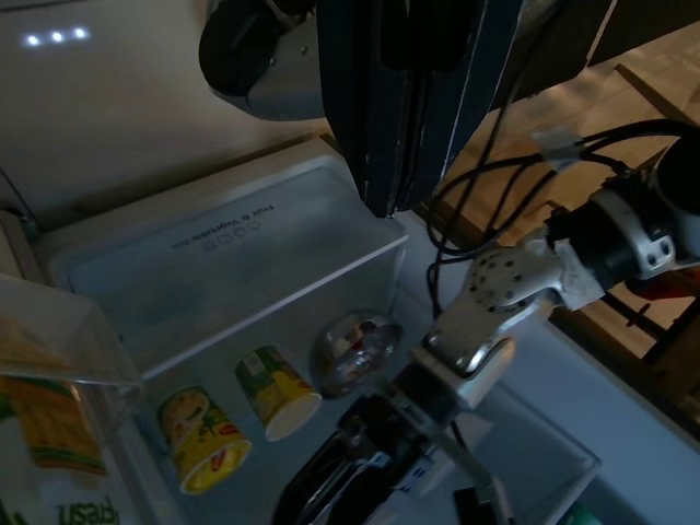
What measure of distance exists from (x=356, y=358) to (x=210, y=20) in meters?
0.474

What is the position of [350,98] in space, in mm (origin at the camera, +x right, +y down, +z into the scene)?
(0, -29, 73)

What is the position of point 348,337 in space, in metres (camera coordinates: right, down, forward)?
(-0.003, 0.099, 0.646)

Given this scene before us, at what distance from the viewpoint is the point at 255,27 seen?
377 mm

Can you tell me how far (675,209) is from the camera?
0.930ft

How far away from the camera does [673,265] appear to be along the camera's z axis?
0.305 m

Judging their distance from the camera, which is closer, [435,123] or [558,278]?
[435,123]

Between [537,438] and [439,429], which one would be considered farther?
[537,438]

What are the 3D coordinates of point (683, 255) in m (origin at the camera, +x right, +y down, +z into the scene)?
(0.233, -0.011, 0.300)

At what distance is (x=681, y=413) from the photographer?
1.559 ft

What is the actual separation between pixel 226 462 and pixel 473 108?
52.3 cm

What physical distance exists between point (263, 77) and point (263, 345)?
355mm

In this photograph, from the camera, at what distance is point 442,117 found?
75 mm

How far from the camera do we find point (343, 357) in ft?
2.106

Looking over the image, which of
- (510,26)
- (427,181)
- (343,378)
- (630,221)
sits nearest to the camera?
(510,26)

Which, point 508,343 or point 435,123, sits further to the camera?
point 508,343

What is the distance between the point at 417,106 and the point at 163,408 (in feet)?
1.760

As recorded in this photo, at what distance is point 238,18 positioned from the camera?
1.251 ft

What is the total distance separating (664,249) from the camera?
298mm

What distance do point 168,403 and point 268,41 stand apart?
0.413m

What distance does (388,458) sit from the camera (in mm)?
297

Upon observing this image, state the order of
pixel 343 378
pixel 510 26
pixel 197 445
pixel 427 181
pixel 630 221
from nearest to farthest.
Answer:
pixel 510 26 → pixel 427 181 → pixel 630 221 → pixel 197 445 → pixel 343 378

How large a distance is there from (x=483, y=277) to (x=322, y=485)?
0.646 feet
